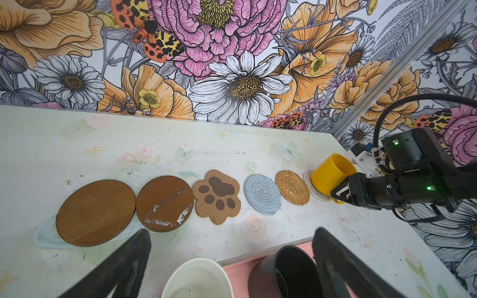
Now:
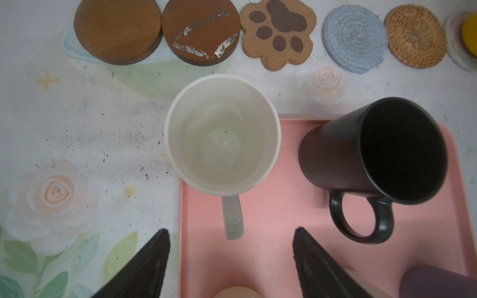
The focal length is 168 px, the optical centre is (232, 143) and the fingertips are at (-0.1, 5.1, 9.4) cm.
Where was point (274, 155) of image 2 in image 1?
out of view
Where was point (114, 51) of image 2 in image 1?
[91, 236]
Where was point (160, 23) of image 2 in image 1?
[135, 204]
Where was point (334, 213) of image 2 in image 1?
out of view
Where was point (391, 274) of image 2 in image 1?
out of view
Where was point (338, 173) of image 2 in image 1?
out of view
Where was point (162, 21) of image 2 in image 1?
[136, 203]
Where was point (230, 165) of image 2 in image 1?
out of view
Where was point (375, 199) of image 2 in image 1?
out of view
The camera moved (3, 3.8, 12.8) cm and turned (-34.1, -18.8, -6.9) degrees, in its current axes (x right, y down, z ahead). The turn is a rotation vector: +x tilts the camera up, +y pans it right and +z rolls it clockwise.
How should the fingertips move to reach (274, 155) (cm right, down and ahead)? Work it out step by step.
In image 1: out of view, so can't triangulate
Estimated depth ≈ 11.7 cm
Right of the camera = (x - centre x) × depth / focal length = (274 - 232) × 11.7 / 168 = 2.9 cm
Down from the camera = (y - centre y) × depth / focal length = (155 - 143) × 11.7 / 168 = 0.8 cm
From the fingertips = (right, down, depth) - fingertips = (2.9, 0.8, 11.7) - (-0.1, 5.1, 9.4) = (3.0, -4.3, 2.3) cm
Is that point where the fingertips would close? no
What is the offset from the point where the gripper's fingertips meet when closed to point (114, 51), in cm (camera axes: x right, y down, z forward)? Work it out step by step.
In image 1: (91, 236)
Lens distortion: small, but non-square pixels can throw off triangulation
Estimated depth ≈ 21.6 cm
Right of the camera ≈ -15.2 cm
Down from the camera ≈ -11.1 cm
From the fingertips = (right, down, depth) - fingertips = (-15.2, -11.1, 21.6) - (-0.1, 5.1, 9.4) = (-15.1, -16.2, 12.2) cm
Is that point where the fingertips would close? no
